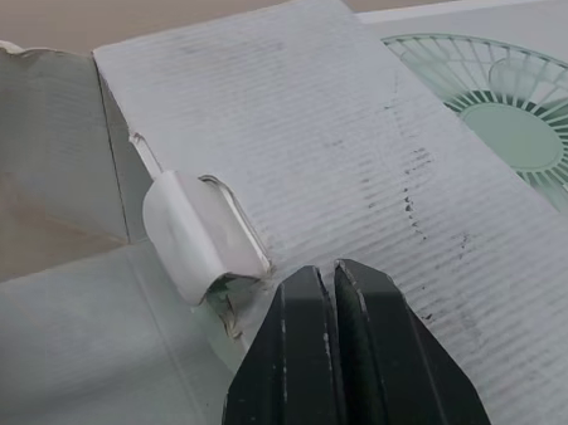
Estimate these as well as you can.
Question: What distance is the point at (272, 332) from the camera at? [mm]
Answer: 78 mm

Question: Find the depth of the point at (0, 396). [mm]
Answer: 156 mm

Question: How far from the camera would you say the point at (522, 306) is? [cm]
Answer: 10.3 cm

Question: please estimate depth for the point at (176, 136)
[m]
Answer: 0.126 m

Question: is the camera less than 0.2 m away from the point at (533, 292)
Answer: yes

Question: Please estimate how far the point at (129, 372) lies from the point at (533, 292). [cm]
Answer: 12.9 cm

